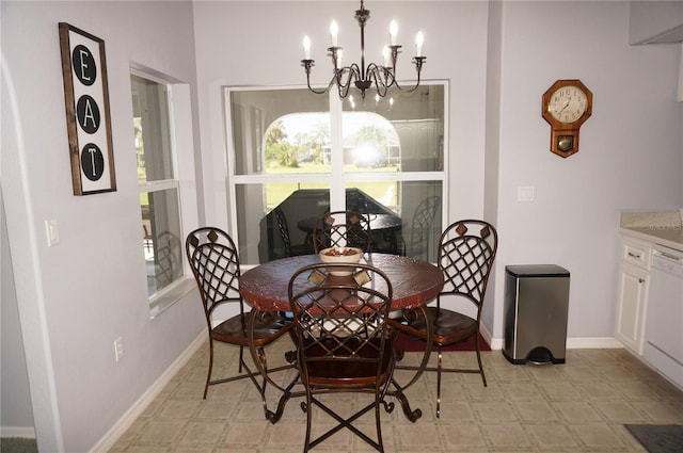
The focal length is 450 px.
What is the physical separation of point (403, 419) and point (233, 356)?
144 cm

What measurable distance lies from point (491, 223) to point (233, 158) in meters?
2.18

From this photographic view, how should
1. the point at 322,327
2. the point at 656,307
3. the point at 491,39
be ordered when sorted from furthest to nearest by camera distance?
the point at 491,39 → the point at 656,307 → the point at 322,327

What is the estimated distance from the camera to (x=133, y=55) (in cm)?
267

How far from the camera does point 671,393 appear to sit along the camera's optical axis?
2748 millimetres

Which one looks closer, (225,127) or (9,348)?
(9,348)

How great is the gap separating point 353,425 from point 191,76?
2.80 metres

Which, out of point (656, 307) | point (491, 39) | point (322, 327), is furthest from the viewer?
point (491, 39)

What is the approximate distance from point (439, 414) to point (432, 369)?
0.36 m

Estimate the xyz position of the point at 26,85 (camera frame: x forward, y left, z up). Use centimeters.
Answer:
(181, 126, 56)

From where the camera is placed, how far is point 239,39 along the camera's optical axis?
362cm

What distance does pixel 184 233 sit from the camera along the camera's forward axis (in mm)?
3637

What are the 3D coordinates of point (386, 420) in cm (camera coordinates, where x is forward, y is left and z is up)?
(252, -25, -108)

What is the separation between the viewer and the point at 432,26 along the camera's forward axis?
11.6 ft

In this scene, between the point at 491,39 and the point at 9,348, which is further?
the point at 491,39

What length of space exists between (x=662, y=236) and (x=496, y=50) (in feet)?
5.44

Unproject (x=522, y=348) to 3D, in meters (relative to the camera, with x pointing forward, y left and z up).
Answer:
(3.12, -1.24, -0.84)

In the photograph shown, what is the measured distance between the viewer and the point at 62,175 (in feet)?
6.56

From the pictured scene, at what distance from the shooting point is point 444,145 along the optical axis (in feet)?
12.3

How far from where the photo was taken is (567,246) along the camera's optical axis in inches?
131

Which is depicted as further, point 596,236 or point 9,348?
point 596,236

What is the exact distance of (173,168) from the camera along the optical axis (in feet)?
11.6

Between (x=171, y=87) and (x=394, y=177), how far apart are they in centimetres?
189
